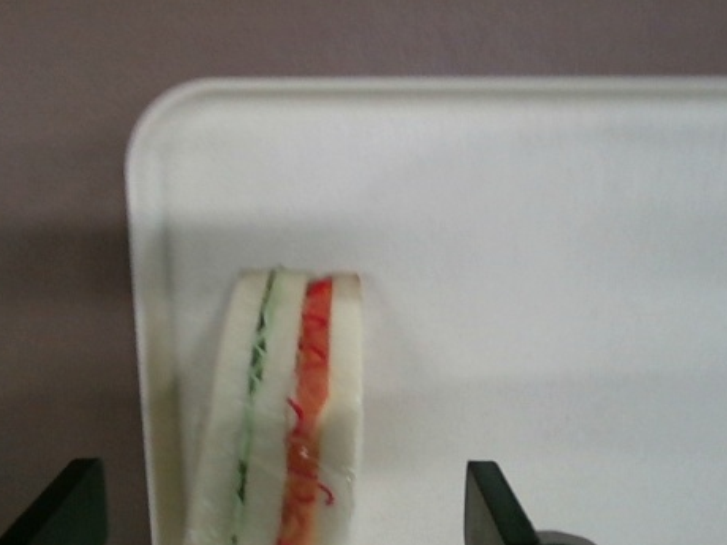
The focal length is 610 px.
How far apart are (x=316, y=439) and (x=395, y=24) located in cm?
15.5

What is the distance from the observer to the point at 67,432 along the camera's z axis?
25.1 cm

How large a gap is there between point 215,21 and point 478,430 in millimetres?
195

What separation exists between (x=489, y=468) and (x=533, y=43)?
16.8cm

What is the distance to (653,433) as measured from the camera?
10.59 inches

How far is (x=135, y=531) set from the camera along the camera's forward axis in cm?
26.0

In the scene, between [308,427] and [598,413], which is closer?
[308,427]

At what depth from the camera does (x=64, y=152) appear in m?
0.232

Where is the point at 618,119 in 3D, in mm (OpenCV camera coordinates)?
(100, -60, 244)

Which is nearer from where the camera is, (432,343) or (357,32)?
(357,32)

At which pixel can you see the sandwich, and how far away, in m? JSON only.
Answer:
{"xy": [277, 457], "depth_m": 0.189}

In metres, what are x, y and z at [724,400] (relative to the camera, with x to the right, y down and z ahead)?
(0.155, 0.055, 0.269)

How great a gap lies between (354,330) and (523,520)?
11.0cm

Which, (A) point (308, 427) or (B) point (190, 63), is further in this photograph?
(B) point (190, 63)

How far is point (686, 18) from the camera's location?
241mm

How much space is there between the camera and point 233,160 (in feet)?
0.772

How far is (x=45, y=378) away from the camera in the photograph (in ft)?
0.808

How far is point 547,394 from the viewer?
0.262m

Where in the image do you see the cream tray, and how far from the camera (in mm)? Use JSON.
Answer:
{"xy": [585, 283], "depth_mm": 255}
